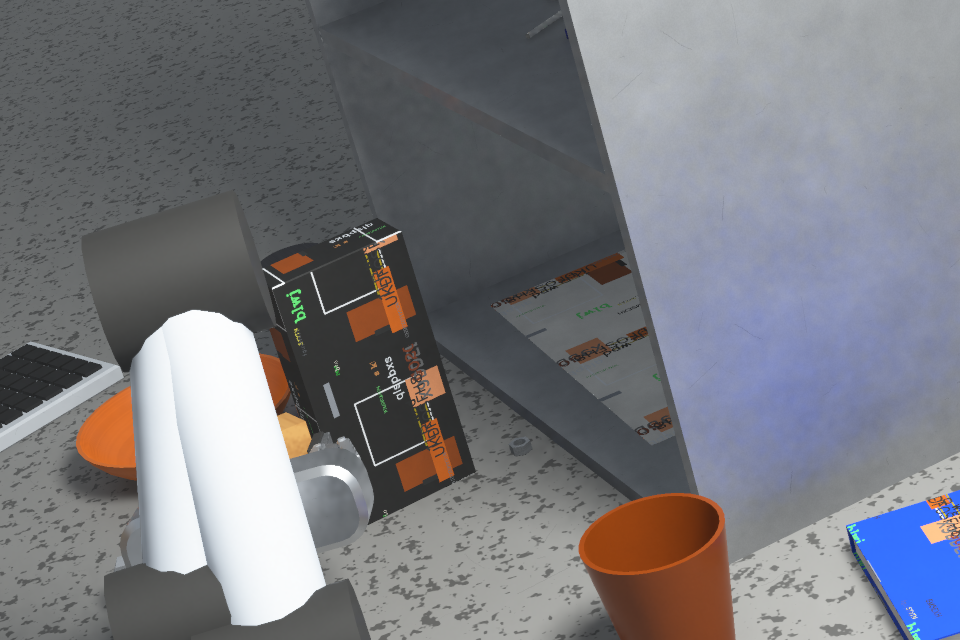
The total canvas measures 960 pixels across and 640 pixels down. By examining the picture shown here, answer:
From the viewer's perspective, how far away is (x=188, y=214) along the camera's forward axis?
1173 mm

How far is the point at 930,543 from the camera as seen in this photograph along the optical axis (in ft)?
4.248

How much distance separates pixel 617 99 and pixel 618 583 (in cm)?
25.3

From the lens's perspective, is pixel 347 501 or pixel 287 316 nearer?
pixel 347 501

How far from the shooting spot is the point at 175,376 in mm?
1159

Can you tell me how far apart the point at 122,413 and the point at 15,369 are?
18.8cm

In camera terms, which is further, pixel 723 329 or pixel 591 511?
pixel 591 511

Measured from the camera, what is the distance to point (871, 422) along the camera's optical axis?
1.378 meters

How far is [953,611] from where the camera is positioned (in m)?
1.231

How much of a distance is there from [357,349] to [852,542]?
34.1cm

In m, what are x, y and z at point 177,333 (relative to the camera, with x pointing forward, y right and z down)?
(1.160, -0.147, 0.007)

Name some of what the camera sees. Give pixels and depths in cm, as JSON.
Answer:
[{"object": "box", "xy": [369, 362], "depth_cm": 149.6}]

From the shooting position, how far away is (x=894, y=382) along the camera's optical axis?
1.377 metres

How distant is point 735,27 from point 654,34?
0.048 meters

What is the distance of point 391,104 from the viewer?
1.719 m

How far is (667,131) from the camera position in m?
1.271

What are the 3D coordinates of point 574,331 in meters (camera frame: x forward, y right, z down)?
(1.679, 0.067, 0.008)

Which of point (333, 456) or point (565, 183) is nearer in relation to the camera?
point (333, 456)
